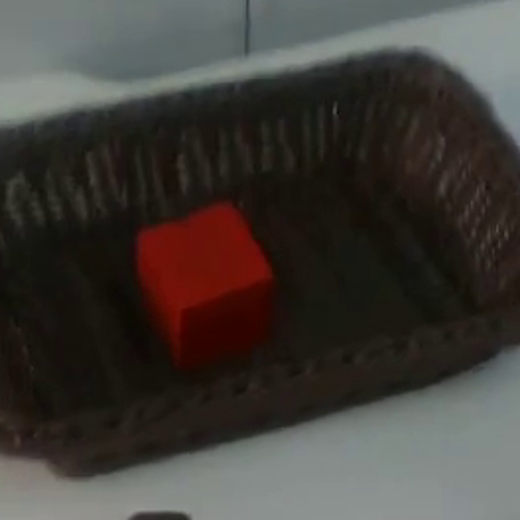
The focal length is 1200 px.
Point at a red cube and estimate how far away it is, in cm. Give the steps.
Location: (205, 274)
Edges: (185, 219), (233, 354)
Apparent size = √((233 - 185)² + (354 - 219)²) = 143 px
True size ≈ 6.8 cm
Depth = focal length × true size / apparent size = 1200 × 6.8 / 143 = 57.1 cm
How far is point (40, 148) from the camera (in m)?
0.604
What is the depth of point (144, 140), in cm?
61.8
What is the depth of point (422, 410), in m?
0.580
